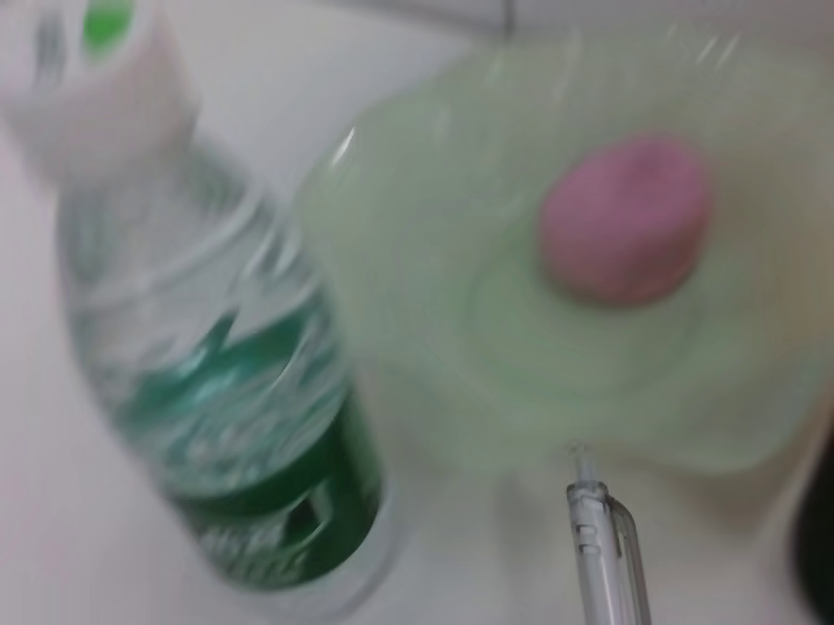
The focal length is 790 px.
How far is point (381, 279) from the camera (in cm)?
31.7
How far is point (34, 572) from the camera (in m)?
0.264
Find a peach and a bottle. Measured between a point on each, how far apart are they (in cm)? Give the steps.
Peach: pixel (628, 219), depth: about 28.1 cm
Bottle: pixel (235, 392), depth: about 16.9 cm
Difference across the image: about 12.3 cm
Depth difference = 28.1 - 16.9 = 11.2 cm
Distance = sqrt(difference across the image^2 + depth difference^2) = sqrt(12.3^2 + 11.2^2) = 16.6 cm
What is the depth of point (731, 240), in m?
0.303
